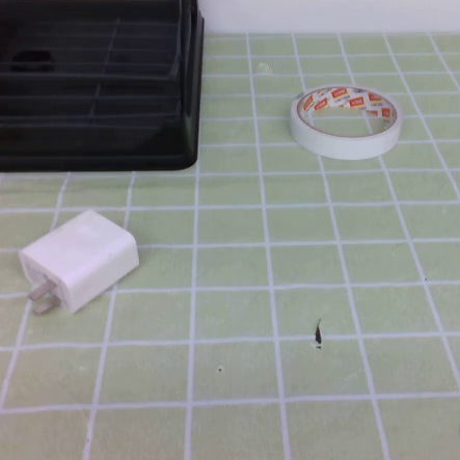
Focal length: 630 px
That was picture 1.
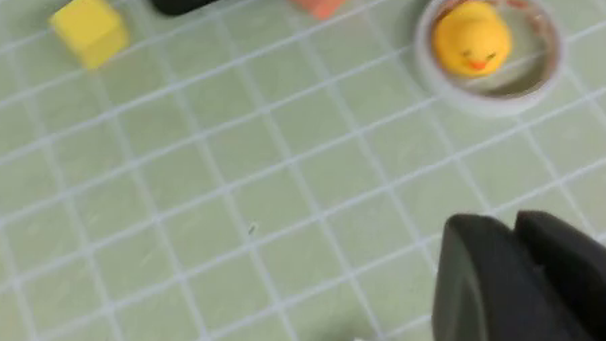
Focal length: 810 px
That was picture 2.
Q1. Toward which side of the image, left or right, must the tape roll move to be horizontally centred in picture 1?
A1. left

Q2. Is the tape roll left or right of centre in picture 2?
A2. right

